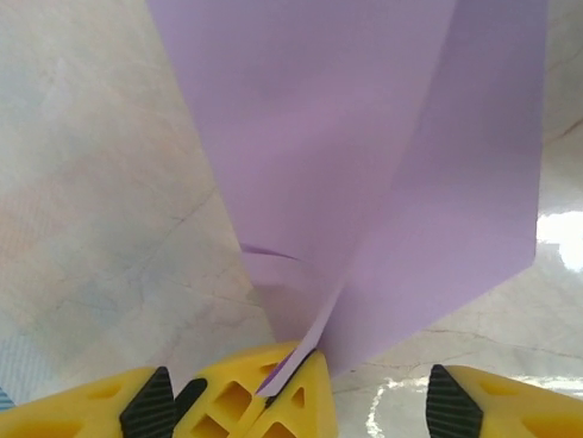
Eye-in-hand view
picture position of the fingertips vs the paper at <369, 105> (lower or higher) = lower
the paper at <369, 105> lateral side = right
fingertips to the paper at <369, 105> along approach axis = 6 cm
